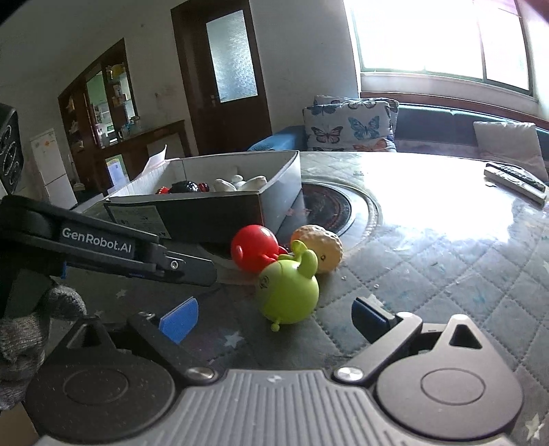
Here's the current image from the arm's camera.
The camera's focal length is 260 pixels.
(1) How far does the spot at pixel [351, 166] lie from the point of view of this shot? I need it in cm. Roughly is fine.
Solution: Close to 51 centimetres.
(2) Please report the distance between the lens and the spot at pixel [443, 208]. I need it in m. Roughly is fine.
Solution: The spot at pixel [443, 208] sits about 0.31 metres away.
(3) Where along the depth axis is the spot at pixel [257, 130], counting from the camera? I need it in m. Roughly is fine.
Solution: It's 2.32 metres away.
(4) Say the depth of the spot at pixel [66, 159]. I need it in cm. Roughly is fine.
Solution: It's 321 centimetres away.
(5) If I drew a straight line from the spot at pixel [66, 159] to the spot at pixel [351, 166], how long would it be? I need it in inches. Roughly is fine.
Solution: Estimated: 191 inches.
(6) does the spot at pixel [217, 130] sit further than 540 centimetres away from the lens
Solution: no
